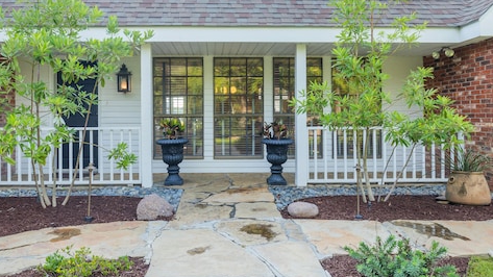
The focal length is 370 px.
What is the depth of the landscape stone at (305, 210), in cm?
426.6
